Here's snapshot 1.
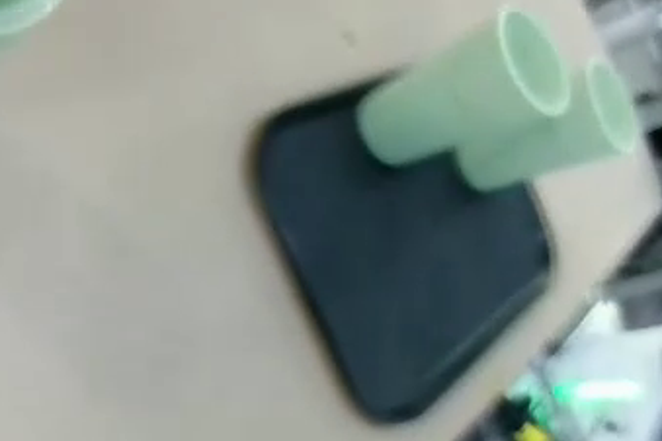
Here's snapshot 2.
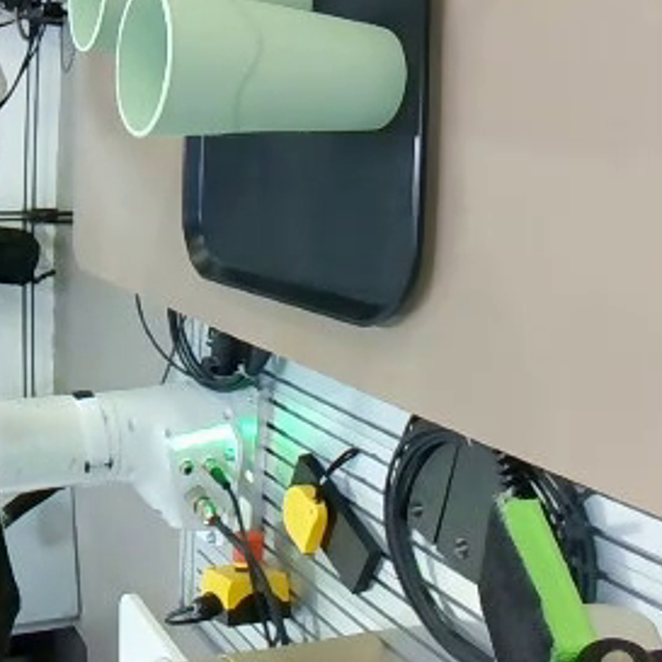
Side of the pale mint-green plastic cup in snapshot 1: right.
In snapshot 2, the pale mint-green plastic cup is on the left.
